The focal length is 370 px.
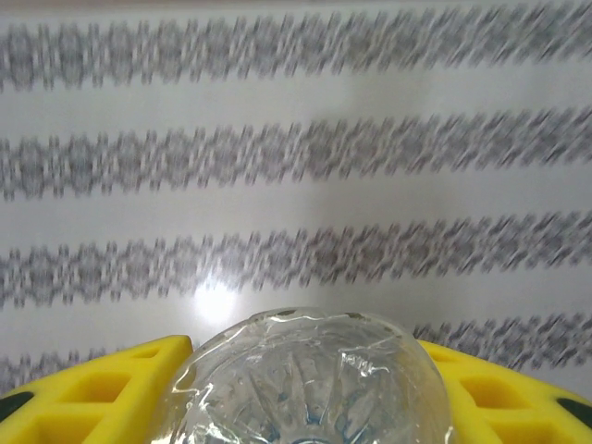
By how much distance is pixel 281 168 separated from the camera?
0.462m

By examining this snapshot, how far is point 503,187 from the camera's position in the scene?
1.540ft

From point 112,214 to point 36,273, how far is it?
122 millimetres

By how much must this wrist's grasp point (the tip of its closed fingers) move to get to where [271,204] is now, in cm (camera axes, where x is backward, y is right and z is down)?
(-36.9, -2.4, -6.0)

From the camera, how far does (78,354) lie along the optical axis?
0.459 metres

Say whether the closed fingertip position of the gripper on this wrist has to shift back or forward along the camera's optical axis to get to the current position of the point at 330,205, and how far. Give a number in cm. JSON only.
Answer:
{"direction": "forward", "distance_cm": 37.2}

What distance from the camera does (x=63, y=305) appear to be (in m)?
0.456

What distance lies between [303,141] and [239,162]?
86 mm

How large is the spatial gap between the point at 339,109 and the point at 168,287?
0.313 meters

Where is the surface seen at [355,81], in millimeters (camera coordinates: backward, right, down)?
(-462, 84, -182)

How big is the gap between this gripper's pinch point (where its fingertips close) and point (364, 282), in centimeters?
39.0

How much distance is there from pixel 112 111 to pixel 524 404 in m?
0.497

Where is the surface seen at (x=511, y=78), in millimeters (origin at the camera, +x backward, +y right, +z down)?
(-466, 288, -190)

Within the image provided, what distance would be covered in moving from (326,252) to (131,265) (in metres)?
0.248

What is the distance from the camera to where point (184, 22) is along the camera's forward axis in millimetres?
450

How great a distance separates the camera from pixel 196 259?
0.461 m

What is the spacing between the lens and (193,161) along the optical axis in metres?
0.457

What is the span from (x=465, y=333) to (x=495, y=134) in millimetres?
262

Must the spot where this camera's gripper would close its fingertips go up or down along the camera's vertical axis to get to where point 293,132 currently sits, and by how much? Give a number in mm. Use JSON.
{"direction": "up", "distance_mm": 151}

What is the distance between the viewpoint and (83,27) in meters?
0.443

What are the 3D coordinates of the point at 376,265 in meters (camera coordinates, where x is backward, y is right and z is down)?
(-0.469, 0.112, 0.053)

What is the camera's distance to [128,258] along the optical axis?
45.7 cm
